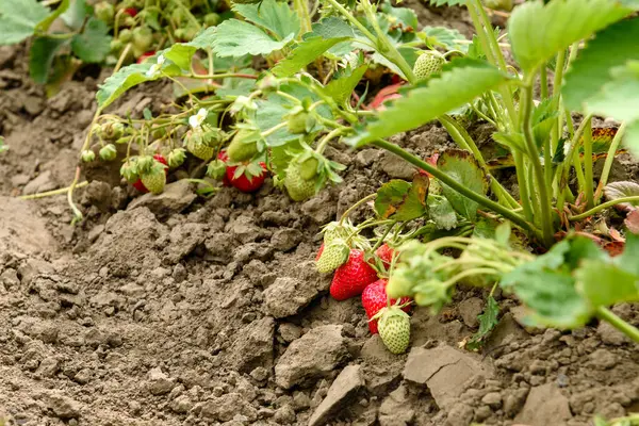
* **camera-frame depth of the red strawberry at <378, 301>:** 88.7 cm
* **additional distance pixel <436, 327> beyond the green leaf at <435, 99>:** 16.9 cm
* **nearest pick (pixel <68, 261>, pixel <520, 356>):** pixel <520, 356>
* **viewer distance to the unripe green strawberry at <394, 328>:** 86.3 cm
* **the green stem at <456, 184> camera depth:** 83.1 cm
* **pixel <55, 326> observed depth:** 95.2 cm
